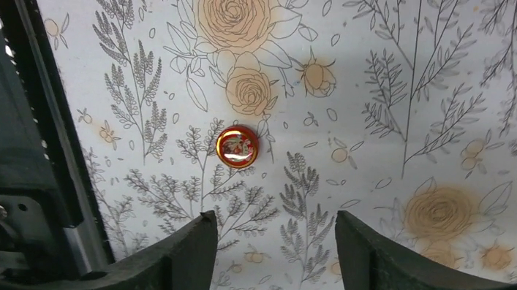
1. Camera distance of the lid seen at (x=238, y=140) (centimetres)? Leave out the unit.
18.5
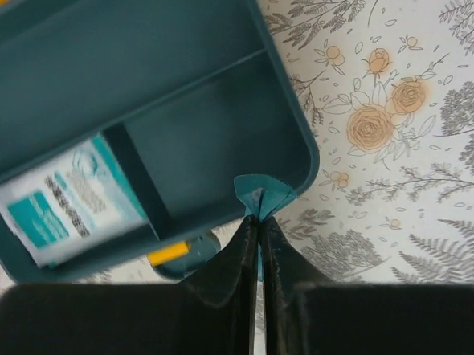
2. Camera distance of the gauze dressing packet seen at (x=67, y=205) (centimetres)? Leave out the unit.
22.1
